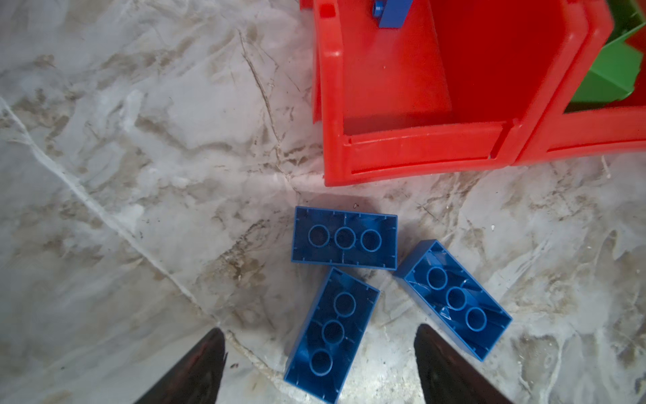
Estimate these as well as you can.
1. What distance is there between the blue brick at (x=337, y=237) and the blue lego at (x=434, y=278)? Give it in metres. Answer in JSON.
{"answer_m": 0.066}
2. If you measured the blue brick at (x=337, y=237) with a tape, what would you get along its longest side? Give it in metres. Answer in JSON.
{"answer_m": 0.064}
3. Could you estimate how far the blue lego at (x=434, y=278) is from the camera? Give it in metres. Answer in JSON.
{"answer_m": 0.144}
